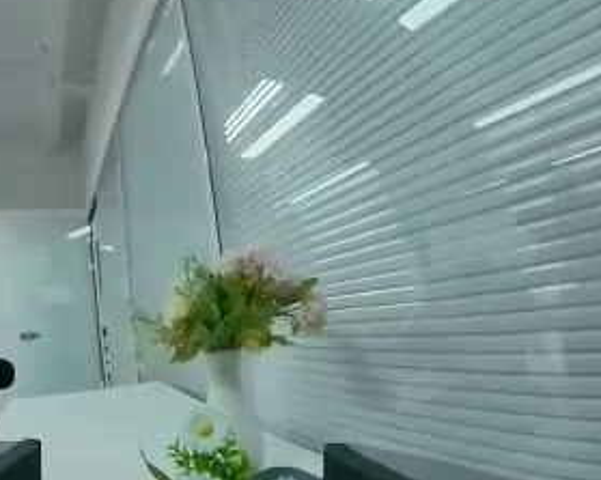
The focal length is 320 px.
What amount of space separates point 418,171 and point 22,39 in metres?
2.485

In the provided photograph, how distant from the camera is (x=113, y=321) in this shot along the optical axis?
74.36 inches

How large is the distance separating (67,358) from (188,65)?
8.391 feet

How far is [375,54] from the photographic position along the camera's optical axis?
1.460 ft

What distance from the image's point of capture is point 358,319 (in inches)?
18.51

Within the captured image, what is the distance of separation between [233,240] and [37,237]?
2598mm

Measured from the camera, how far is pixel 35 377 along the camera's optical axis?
1940mm

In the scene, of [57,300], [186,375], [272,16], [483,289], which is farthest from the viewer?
[57,300]

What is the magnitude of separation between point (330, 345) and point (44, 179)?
3131mm

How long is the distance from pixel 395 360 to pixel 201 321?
25.3 centimetres

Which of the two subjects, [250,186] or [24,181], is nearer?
[250,186]

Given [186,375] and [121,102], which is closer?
[186,375]

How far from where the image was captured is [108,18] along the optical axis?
1661 mm

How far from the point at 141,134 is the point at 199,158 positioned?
620 millimetres

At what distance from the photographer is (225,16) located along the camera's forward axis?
0.742 meters

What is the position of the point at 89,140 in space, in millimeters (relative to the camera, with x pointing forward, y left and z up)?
(2281, 1655, 874)

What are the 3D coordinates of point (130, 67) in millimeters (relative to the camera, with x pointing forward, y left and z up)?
(1325, 734, 838)

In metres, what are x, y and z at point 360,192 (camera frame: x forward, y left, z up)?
(0.473, -0.084, 0.065)

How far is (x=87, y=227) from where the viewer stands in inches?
102.00

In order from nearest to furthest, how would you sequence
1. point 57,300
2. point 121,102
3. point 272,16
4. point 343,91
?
1. point 343,91
2. point 272,16
3. point 121,102
4. point 57,300

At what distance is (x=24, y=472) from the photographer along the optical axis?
0.051m

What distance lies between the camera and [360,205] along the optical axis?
47.3 cm

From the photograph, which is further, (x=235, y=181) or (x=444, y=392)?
(x=235, y=181)
